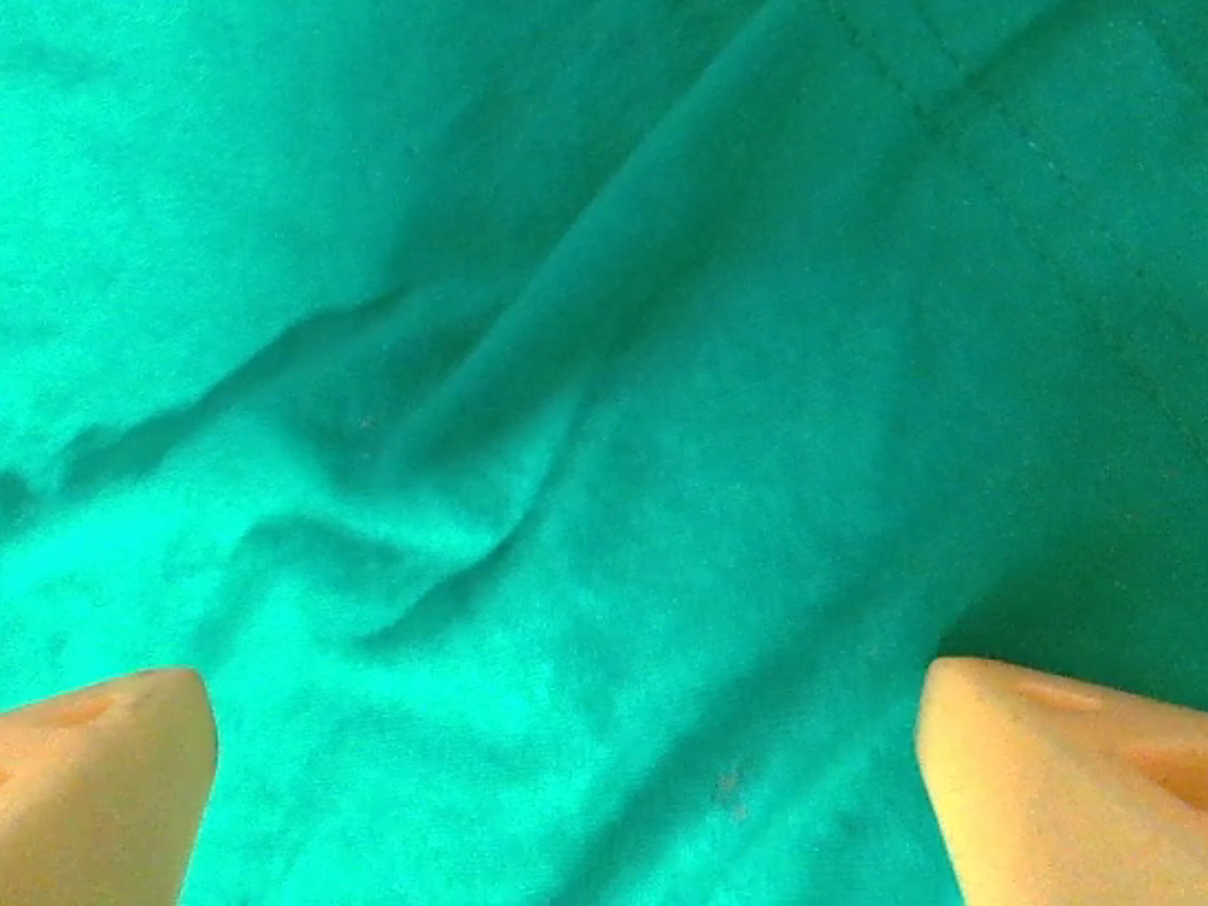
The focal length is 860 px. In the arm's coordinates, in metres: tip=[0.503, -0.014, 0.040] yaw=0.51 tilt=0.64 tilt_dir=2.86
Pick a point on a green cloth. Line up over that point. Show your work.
Green cloth: pixel (546, 317)
Going straight down, the gripper lands at: (639, 650)
Offset right in the picture ≈ -0.011 m
Offset up in the picture ≈ 0.043 m
Picture right, in the arm's axes = (cos(yaw), sin(yaw)) = (cos(0.51), sin(0.51)) = (0.873, 0.488)
Picture up, in the arm's axes = (-sin(yaw), cos(yaw)) = (-0.488, 0.873)
Move = offset right × picture right + offset up × picture up = -0.011 × (0.873, 0.488) + 0.043 × (-0.488, 0.873) = (-0.031, 0.032) m
Target = tip + move = (0.503, -0.014) + (-0.031, 0.032) = (0.472, 0.018) m
Distance to move = √((-0.031)² + 0.032²) = 0.045 m
Lined up to begin with (within 0.02 m)? 0.045 ≥ 0.02, so no
